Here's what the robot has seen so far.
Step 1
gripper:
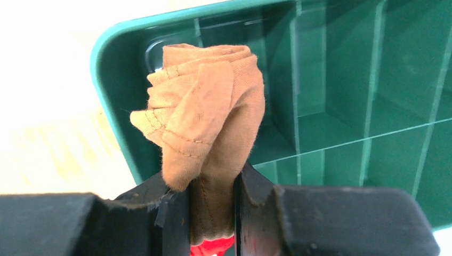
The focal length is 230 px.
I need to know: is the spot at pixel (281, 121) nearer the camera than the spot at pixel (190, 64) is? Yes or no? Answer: No.
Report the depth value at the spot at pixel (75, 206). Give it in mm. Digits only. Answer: 33
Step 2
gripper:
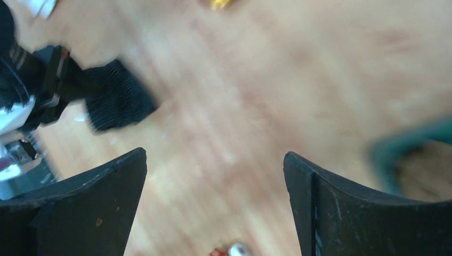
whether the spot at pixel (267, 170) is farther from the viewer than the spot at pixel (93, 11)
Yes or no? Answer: No.
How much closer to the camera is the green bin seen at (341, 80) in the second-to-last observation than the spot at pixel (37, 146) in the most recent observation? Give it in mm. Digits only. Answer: 201
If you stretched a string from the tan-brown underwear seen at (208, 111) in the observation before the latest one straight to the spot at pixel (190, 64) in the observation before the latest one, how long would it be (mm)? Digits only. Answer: 22
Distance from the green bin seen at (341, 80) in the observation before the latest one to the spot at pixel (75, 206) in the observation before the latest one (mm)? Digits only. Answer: 232
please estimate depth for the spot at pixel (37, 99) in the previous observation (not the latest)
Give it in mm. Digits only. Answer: 204
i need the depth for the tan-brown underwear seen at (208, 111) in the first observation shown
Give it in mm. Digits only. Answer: 87
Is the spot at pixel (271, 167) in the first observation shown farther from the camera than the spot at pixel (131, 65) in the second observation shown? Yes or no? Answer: No.
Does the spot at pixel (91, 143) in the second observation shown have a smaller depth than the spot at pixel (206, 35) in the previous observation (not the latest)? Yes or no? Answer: No.
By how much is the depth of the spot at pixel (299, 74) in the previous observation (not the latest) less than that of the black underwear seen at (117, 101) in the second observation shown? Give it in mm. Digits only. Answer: 136
